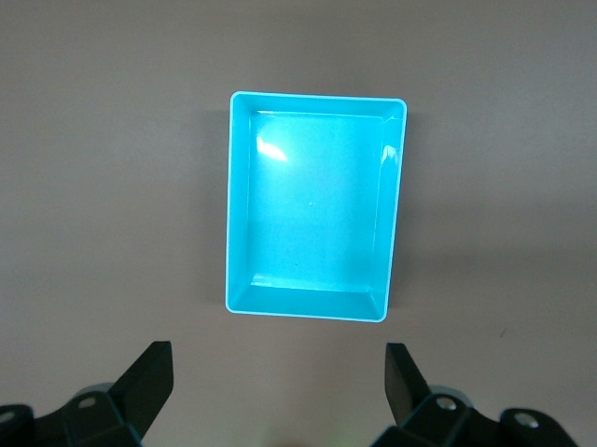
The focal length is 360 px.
Query: I'd like to know the distance between the surface at (404,263) and the blue container at pixel (312,205). Measure in cm. Digits only.
Result: 18.7
Query: How far does the blue container at pixel (312,205) lie from the point of view of this shot? Measure in cm. Digits only.
Result: 61.2
Query: Tell me the distance from the camera to the surface at (439,361). Measure in cm. Digits only.
Result: 65.0
Query: Say the depth of the surface at (163,149). Measure in cm. Digits only.
Result: 60.3
Query: What's the camera depth reading for the surface at (104,396)? Measure in cm. Digits only.
Result: 11.0
Query: How much distance separates the camera from the surface at (257,422)? Measure in cm. Digits only.
Result: 67.9
Query: Estimate the distance from the camera to the surface at (404,263). Measure in cm. Digits only.
Result: 62.3
Query: At what distance from the camera does the surface at (480,377) appear? Measure in cm. Digits only.
Result: 65.3
